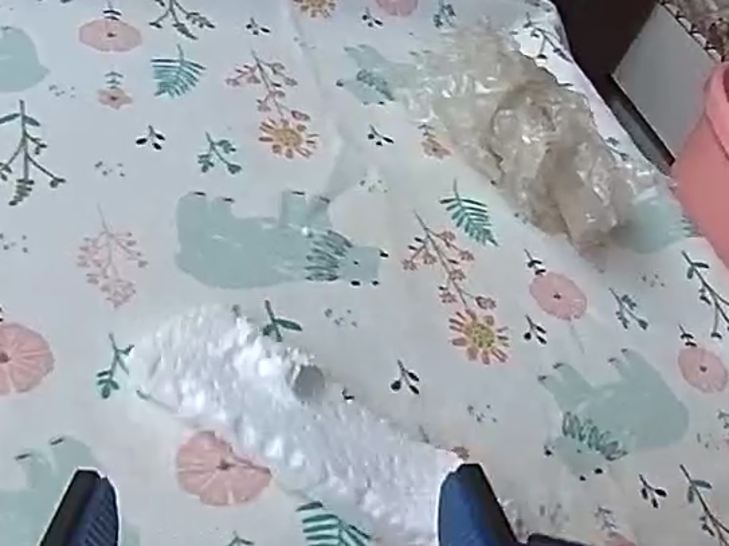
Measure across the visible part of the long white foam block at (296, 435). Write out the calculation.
True span ≈ 2.6 cm
Endpoints: (275, 472), (329, 383)
Span in pixels = √((329 − 275)² + (472 − 383)²) = 104 px
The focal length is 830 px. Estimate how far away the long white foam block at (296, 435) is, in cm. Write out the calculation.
Depth = focal length × true span ÷ span in pixels = 830 × 2.6 ÷ 104 = 20.8 cm
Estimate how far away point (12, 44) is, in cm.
26.9
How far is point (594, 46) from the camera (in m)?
1.243
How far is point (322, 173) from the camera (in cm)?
27.6
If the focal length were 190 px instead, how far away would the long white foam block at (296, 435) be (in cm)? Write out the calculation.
Depth = focal length × true span ÷ span in pixels = 190 × 2.6 ÷ 104 = 4.8 cm
